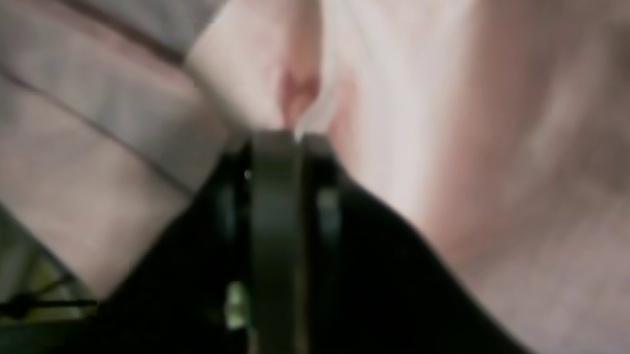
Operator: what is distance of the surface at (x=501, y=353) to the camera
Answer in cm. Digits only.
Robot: 6.4
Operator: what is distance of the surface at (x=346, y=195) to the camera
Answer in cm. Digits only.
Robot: 9.6
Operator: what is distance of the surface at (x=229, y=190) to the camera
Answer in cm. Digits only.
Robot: 9.5
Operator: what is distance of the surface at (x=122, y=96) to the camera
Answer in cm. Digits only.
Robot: 23.1
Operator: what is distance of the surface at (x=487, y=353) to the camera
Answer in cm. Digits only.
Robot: 6.4
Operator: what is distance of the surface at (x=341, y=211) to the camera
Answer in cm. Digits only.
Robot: 9.4
